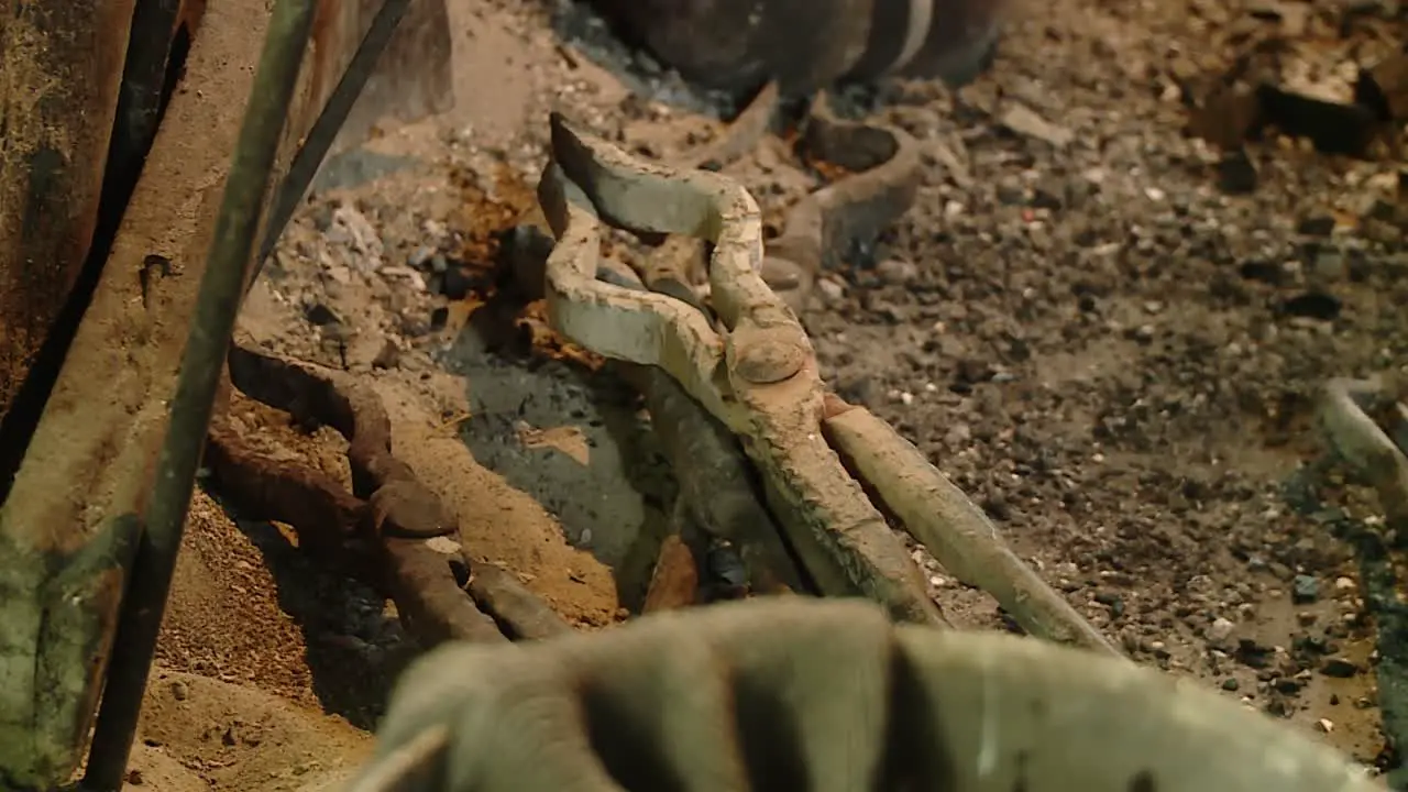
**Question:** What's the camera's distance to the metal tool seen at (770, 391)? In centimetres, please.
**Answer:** 83.5

